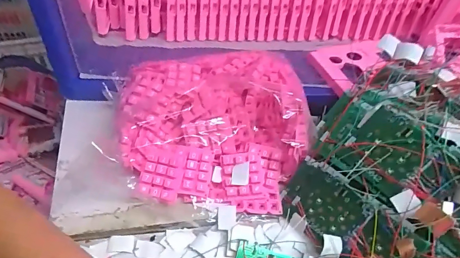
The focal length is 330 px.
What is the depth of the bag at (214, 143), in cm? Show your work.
Edge pixels: (118, 132), (312, 134)
True span ≈ 23.8 cm
Apparent span = √((312 - 118)² + (134 - 132)²) = 194 px
Depth = focal length × true span / apparent span = 330 × 23.8 / 194 = 40.5 cm
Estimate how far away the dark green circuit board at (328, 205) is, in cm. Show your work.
Edge pixels: (291, 178), (357, 229)
True span ≈ 9.3 cm
Apparent span = √((357 - 291)² + (229 - 178)²) = 83 px
Depth = focal length × true span / apparent span = 330 × 9.3 / 83 = 37.0 cm
